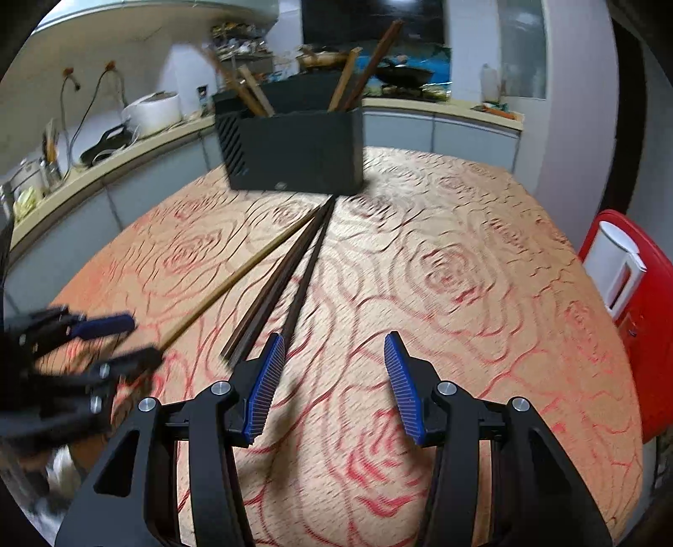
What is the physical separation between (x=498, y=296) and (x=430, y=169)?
323mm

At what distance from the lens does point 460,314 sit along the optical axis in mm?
171

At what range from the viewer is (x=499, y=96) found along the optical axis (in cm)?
96.1

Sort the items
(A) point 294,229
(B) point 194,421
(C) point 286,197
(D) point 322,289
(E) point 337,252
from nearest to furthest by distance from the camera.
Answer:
(B) point 194,421 → (D) point 322,289 → (E) point 337,252 → (A) point 294,229 → (C) point 286,197

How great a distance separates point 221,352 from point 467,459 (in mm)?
149

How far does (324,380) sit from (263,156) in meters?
0.304

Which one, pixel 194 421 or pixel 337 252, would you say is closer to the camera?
pixel 194 421

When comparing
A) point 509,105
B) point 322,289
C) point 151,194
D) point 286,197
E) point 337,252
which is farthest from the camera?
point 509,105

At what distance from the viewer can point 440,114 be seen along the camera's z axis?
33.71 inches

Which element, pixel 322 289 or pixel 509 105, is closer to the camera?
pixel 322 289

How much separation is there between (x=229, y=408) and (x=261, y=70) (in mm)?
1905

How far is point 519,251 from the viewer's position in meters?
0.227

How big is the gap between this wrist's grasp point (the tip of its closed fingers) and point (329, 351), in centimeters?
2.9

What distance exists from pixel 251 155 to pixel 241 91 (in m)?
0.097

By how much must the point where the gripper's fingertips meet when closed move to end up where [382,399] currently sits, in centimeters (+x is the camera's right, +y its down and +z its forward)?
(2.5, 3.1, 0.0)

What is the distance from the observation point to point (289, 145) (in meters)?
0.301

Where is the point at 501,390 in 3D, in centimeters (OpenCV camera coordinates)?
(10.1, 7.0, 12.2)

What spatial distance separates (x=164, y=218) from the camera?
1.082ft

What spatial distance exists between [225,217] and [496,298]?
1.029ft

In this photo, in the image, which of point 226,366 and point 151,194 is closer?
point 226,366

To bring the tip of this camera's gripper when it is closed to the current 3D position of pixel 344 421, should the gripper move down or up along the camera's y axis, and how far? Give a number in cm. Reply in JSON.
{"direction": "down", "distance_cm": 4.0}

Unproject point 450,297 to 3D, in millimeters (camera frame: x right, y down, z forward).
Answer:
(89, 16, 185)

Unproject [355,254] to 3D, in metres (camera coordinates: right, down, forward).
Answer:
(0.019, -0.019, 0.231)

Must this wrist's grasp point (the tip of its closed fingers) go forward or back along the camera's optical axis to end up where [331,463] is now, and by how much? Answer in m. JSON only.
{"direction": "back", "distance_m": 0.026}

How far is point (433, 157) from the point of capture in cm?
48.7

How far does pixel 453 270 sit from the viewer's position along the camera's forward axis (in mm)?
209

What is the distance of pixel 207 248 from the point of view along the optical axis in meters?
0.252
